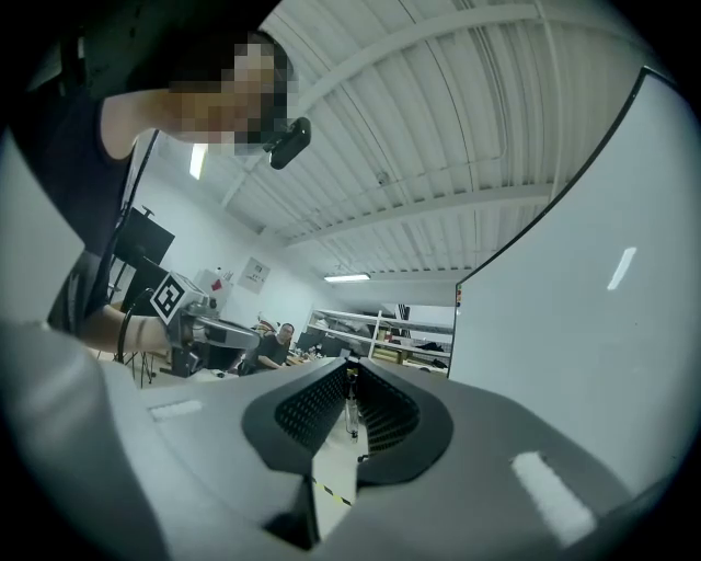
| camera-nearest of point 403,288 and point 414,142 | point 414,142 |
| 3D distance between point 238,239 and point 403,288 (m) | 3.46 |
| more distant: point 382,195 or point 238,239 | point 238,239 |
| Distance (point 414,142, point 214,264) (m) | 3.23 |
